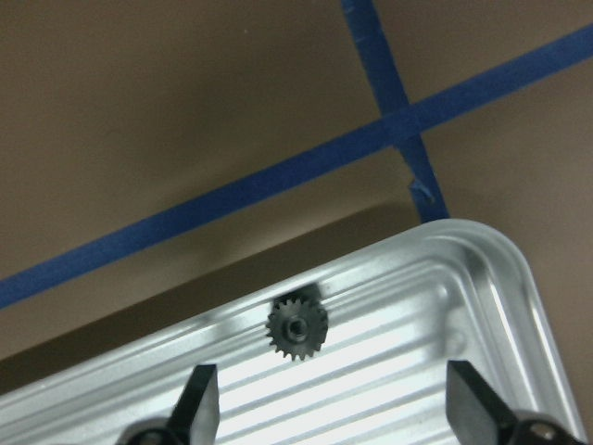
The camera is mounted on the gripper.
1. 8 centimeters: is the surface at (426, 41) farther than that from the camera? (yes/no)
yes
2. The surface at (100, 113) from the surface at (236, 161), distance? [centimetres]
From the surface at (100, 113) to the surface at (236, 161) it is 5 centimeters.
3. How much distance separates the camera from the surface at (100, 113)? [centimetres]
From the viewpoint of this photo, the surface at (100, 113) is 15 centimeters away.
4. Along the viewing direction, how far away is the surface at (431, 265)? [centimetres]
From the viewpoint of this photo, the surface at (431, 265) is 16 centimeters away.
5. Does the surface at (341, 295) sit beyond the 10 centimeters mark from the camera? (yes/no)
yes
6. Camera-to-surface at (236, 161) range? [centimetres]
The z-distance from the camera to the surface at (236, 161) is 15 centimeters.
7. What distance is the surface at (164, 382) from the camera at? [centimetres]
The camera sees the surface at (164, 382) at a depth of 17 centimeters.
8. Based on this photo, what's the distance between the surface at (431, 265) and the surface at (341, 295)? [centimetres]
The actual distance between the surface at (431, 265) and the surface at (341, 295) is close to 3 centimeters.
